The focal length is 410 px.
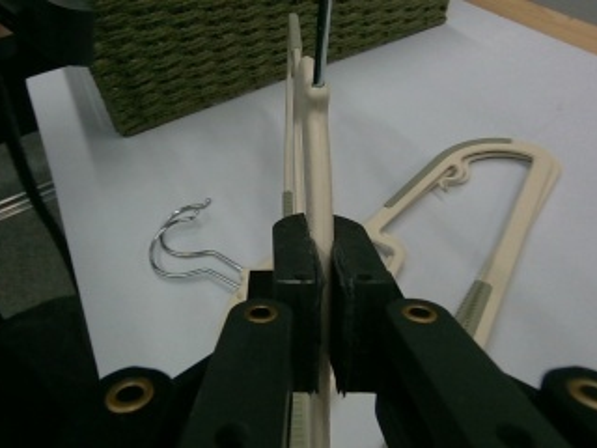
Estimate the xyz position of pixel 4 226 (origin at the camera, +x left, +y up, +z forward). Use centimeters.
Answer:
(92.1, -0.9, 122.0)

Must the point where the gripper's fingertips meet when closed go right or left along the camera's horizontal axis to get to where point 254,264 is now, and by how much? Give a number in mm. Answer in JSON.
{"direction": "left", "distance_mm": 32}

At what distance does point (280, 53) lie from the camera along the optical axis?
0.382 metres

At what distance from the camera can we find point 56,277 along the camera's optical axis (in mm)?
1088

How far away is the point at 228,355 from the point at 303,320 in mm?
21

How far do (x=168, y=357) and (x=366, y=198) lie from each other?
0.169 meters

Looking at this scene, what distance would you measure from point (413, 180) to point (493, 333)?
11.6 cm

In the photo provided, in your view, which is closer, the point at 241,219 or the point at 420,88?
the point at 241,219

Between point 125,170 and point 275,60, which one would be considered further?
point 275,60

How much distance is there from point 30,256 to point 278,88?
108.7 cm

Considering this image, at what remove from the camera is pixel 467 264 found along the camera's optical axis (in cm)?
25.5

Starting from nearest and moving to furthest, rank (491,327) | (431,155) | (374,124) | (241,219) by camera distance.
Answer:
(491,327) < (241,219) < (431,155) < (374,124)

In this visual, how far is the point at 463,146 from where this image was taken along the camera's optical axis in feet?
1.024

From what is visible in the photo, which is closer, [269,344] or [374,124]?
[269,344]

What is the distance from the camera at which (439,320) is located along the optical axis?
2.76 inches

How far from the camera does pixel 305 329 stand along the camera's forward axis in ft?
0.257

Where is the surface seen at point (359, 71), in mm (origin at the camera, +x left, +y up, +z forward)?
(-60, 151, 406)

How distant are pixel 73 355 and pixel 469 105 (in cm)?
39.9

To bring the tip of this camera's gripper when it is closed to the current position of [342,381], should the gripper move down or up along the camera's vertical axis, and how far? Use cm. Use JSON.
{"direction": "down", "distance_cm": 2.6}

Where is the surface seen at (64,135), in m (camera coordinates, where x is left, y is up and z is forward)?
(0.222, 0.084, 0.373)

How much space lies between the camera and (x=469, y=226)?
10.76 inches

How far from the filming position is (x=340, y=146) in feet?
1.096

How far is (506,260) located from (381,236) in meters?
0.075

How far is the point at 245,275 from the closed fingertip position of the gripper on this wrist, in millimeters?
148

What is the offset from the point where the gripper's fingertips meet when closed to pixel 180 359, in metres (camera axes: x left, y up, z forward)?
(0.070, -0.069, 0.111)

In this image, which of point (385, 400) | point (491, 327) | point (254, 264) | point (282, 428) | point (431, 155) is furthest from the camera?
point (431, 155)

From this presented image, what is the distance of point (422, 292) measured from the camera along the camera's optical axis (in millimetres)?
244
